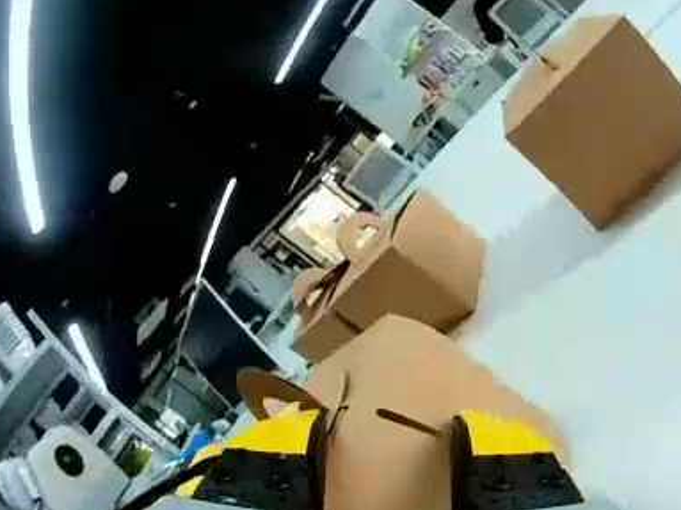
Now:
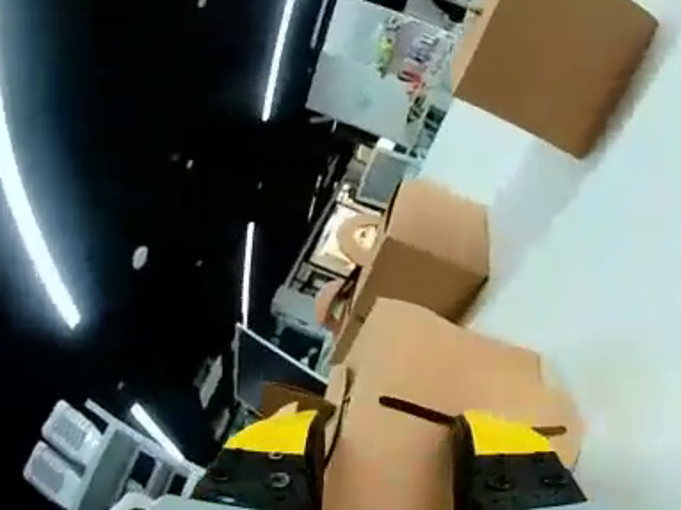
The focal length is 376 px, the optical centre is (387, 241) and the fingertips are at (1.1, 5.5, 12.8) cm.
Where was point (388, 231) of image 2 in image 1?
[393, 241]
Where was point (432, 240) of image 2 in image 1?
[431, 261]
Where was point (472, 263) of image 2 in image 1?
[462, 293]
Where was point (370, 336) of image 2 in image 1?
[373, 349]
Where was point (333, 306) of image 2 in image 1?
[308, 292]
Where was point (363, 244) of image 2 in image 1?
[358, 242]
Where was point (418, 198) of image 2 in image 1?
[426, 215]
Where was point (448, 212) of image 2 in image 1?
[452, 237]
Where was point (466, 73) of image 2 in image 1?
[525, 120]
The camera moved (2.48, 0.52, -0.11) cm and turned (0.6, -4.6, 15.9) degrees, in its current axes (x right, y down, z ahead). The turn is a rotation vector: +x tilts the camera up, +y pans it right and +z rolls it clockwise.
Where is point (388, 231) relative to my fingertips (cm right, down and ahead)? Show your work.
Same point in image 1: (393, 241)
Lens distortion: small
Corrected for the turn = (393, 241) rotated by (-0.6, 4.6, -15.9) degrees = (423, 239)
Disparity in x = 423 − 388 = 35 px
Pixels from centre = 423 − 387 = 36 px
Depth = (focal length × move right − pixels from centre × move ahead) ÷ disparity = (376 × 2.48 − 36 × (-0.11)) ÷ 35 = (932.48 − (-3.96)) ÷ 35 = 936.44 ÷ 35 = 26.8 cm
Right of the camera = (x − centre x) × depth ÷ focal length = (388 − 387) × 26.8 ÷ 376 = 0.1 cm
Down from the camera = (y − centre y) × depth ÷ focal length = (231 − 241) × 26.8 ÷ 376 = -0.7 cm
Offset = (right, down, depth) − fingertips = (0.1, -0.7, 26.8) − (1.1, 5.5, 12.8) = (-1.0, -6.2, 14.0) cm
Would the fingertips close on that exact spot? no
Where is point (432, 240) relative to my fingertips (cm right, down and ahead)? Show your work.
Same point in image 1: (431, 261)
Lens distortion: small
Corrected for the turn = (431, 261) rotated by (-0.6, 4.6, -15.9) degrees = (466, 248)
Disparity in x = 466 − 432 = 34 px
Pixels from centre = 466 − 387 = 79 px
Depth = (focal length × move right − pixels from centre × move ahead) ÷ disparity = (376 × 2.48 − 79 × (-0.11)) ÷ 34 = (932.48 − (-8.69)) ÷ 34 = 941.17 ÷ 34 = 27.7 cm
Right of the camera = (x − centre x) × depth ÷ focal length = (432 − 387) × 27.7 ÷ 376 = 3.3 cm
Down from the camera = (y − centre y) × depth ÷ focal length = (240 − 241) × 27.7 ÷ 376 = -0.1 cm
Offset = (right, down, depth) − fingertips = (3.3, -0.1, 27.7) − (1.1, 5.5, 12.8) = (2.2, -5.6, 14.9) cm
Would the fingertips close on that exact spot? no
